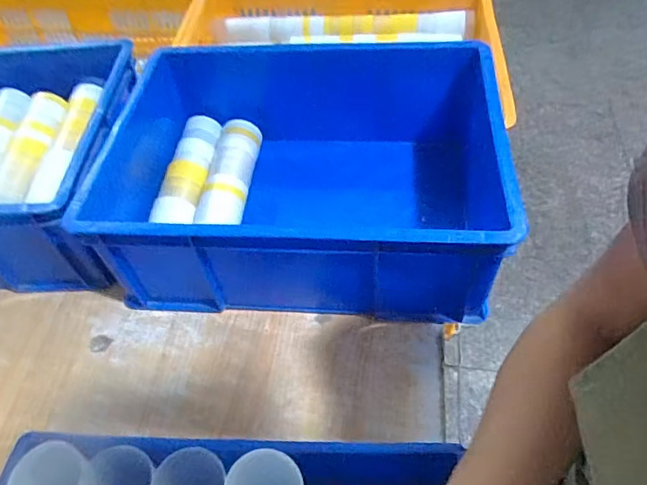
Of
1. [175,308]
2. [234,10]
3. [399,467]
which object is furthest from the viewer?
[234,10]

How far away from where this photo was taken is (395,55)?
67.7 centimetres

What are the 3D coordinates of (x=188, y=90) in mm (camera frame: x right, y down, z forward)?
(-195, -219, 725)

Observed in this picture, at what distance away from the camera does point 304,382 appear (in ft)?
1.895

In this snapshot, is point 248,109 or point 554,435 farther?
point 248,109

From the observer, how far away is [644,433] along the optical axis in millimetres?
230

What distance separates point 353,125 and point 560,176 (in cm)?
116.2

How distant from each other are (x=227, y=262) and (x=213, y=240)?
44 millimetres

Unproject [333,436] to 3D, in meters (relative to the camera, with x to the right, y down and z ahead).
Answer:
(0.010, 0.205, 0.534)

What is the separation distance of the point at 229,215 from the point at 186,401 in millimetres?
242

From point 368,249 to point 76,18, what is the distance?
3.376 feet

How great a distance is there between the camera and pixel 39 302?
65.6cm

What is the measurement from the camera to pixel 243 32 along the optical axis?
112.9 cm

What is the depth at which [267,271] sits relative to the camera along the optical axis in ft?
1.842

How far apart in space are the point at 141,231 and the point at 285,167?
0.961 feet

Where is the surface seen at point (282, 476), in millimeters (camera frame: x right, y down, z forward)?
(-34, 192, 415)

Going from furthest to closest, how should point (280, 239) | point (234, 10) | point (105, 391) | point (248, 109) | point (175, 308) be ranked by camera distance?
point (234, 10)
point (248, 109)
point (175, 308)
point (105, 391)
point (280, 239)

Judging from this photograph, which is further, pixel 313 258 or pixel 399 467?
pixel 313 258

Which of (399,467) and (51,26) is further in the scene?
(51,26)

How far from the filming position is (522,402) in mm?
360

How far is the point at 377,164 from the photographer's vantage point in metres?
0.757

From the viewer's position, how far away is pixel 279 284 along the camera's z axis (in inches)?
22.91

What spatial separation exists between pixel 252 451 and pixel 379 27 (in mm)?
914
